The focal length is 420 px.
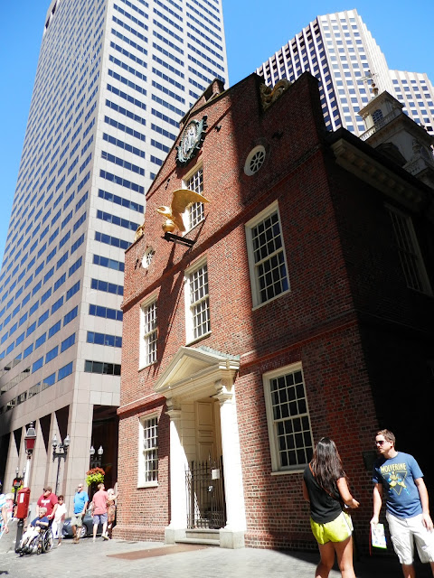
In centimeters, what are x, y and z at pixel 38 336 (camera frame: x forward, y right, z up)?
(4722, -1985, -528)

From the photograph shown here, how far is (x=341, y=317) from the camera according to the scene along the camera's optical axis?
873 centimetres

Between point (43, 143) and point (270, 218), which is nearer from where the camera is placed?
point (270, 218)

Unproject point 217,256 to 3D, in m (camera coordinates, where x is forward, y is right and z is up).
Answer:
(12.99, 0.01, 1.01)

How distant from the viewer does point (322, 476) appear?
14.3 ft

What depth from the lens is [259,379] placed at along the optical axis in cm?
1040

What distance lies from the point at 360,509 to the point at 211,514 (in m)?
4.93

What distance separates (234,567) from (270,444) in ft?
9.66

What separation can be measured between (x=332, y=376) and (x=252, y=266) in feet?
13.3

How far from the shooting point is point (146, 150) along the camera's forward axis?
52.5 m

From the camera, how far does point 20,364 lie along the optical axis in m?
51.4

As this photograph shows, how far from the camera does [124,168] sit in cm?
4831

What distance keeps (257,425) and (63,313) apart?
116 feet

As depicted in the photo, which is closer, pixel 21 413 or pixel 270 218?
pixel 270 218

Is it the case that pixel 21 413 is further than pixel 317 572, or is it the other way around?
pixel 21 413

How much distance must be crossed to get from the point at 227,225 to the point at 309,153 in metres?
3.38

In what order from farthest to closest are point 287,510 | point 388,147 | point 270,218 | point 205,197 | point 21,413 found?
point 21,413 → point 388,147 → point 205,197 → point 270,218 → point 287,510

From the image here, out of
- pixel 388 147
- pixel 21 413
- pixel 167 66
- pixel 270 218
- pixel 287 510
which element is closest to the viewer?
pixel 287 510

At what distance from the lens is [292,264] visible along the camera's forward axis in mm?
10328

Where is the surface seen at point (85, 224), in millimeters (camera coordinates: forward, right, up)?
(42625, -13203, 6488)

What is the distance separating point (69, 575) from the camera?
7.70 metres

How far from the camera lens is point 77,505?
14.4 metres

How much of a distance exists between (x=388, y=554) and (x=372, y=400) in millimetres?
2479
